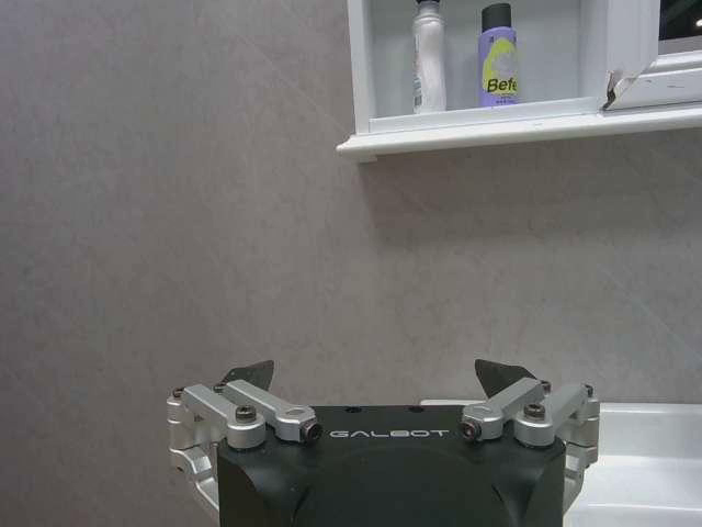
pixel 636,213 to pixel 347,31 dist (centimeters): 47.3
pixel 347,31 camera distance (centimeters): 61.4
range to pixel 622,408 (centimeters): 61.0
pixel 636,213 observed depth (centimeters): 58.0
